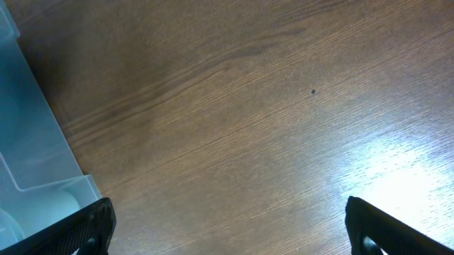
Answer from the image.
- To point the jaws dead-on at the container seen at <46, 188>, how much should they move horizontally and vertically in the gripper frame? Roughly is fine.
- It's 21 cm left and 10 cm down in the gripper's frame.
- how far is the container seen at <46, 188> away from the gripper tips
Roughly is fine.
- About 27 cm straight-line.
